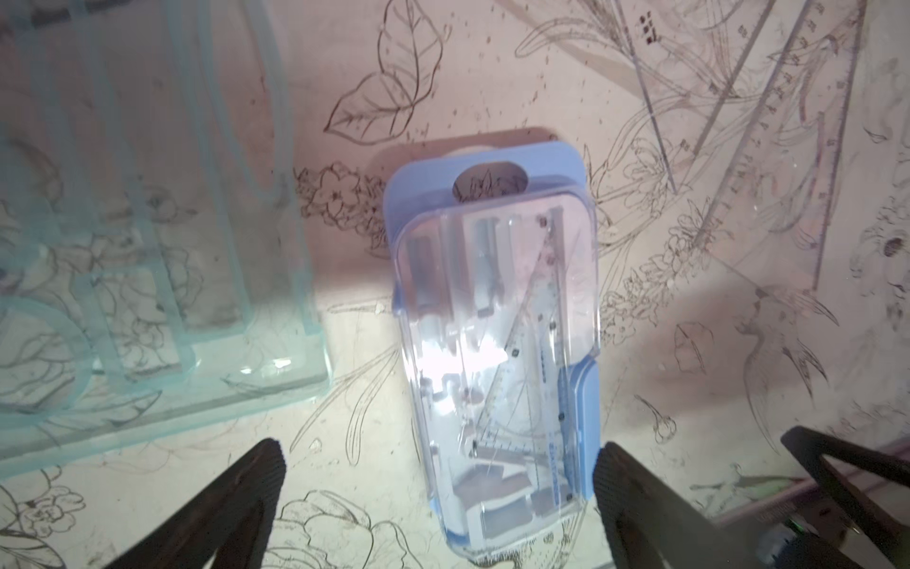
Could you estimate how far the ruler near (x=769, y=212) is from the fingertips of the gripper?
about 273 millimetres

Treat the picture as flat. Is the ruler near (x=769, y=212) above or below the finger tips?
above

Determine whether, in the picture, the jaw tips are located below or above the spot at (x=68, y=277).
below

